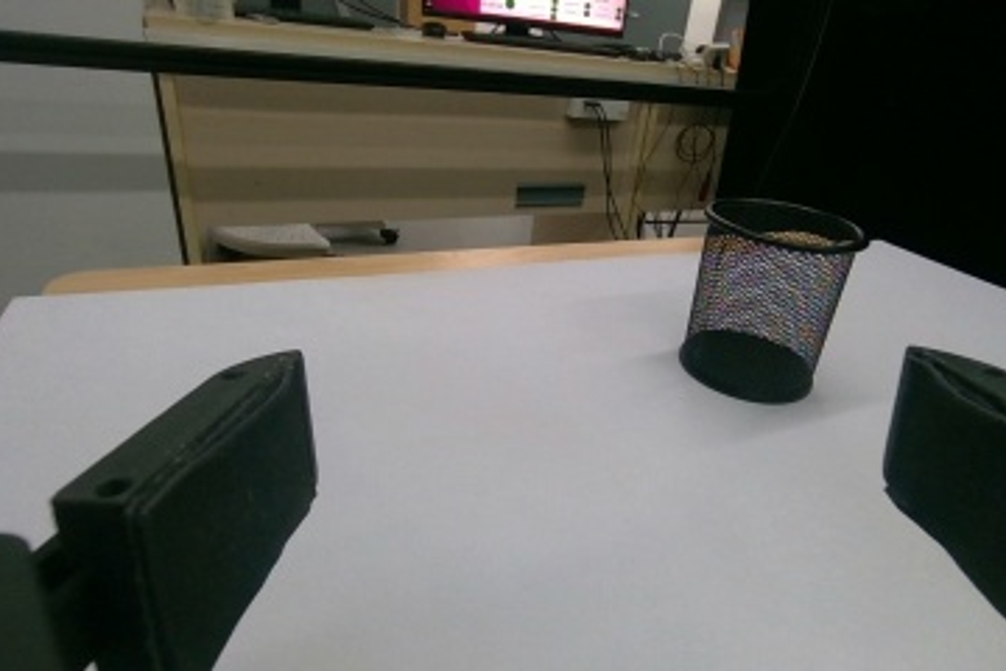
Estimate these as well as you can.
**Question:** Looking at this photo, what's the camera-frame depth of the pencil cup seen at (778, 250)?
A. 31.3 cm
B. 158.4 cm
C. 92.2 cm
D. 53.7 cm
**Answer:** A

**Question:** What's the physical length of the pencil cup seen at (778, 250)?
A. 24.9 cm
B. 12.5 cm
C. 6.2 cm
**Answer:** B

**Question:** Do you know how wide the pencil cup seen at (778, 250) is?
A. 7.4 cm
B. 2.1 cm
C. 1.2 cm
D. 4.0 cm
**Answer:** A

